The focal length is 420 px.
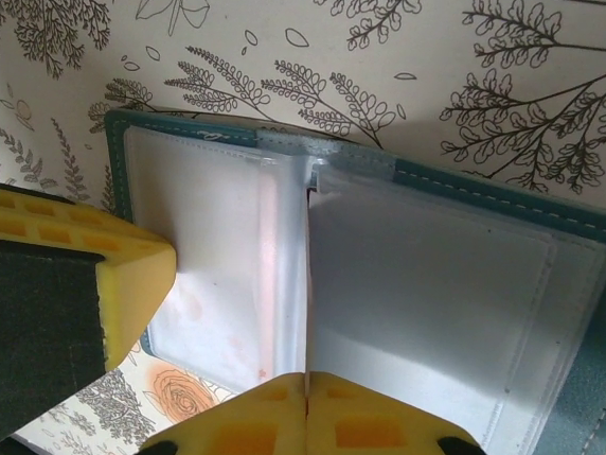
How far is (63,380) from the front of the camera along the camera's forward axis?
4.25 inches

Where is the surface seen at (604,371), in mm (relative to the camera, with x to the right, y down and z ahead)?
(75, 36, 101)

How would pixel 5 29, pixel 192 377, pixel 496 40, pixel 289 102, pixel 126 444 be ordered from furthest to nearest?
1. pixel 126 444
2. pixel 192 377
3. pixel 5 29
4. pixel 289 102
5. pixel 496 40

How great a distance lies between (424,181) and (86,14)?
116 millimetres

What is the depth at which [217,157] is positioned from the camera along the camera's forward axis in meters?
0.12

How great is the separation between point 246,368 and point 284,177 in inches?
2.96

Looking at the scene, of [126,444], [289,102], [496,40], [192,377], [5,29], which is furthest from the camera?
[126,444]

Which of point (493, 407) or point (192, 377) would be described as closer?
point (493, 407)

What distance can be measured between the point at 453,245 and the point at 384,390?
5.4 cm

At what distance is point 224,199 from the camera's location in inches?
4.98

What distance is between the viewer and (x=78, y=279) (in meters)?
0.10

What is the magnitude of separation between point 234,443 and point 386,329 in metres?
0.06

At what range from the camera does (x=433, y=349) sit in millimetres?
117

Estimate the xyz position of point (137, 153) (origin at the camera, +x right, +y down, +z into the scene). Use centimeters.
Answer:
(-5.6, -2.5, 13.9)

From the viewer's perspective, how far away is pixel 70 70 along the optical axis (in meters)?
0.14

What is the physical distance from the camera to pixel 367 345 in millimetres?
125

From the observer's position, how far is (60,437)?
269 millimetres

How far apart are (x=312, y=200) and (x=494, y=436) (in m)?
0.09

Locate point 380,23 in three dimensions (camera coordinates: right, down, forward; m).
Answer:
(0.018, -0.047, 0.095)

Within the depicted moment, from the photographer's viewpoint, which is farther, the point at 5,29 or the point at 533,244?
the point at 5,29

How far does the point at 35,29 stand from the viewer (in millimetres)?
140

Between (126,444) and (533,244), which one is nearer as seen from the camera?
(533,244)

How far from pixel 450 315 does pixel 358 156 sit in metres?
0.05
